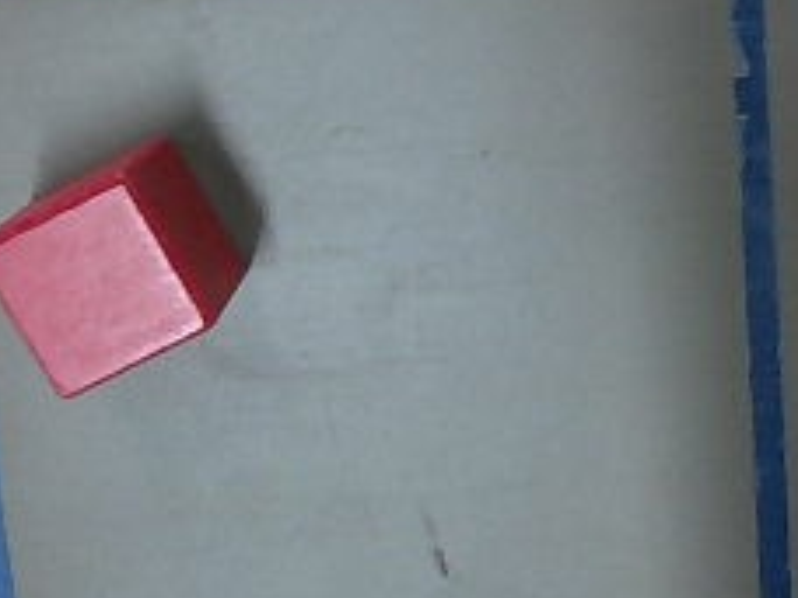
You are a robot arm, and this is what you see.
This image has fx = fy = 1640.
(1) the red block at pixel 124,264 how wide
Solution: 6.3 centimetres
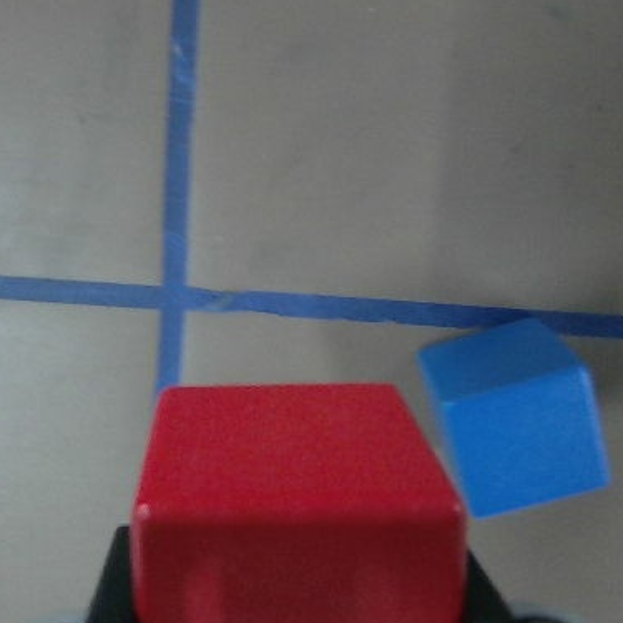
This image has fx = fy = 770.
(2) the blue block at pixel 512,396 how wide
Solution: 5.2 centimetres
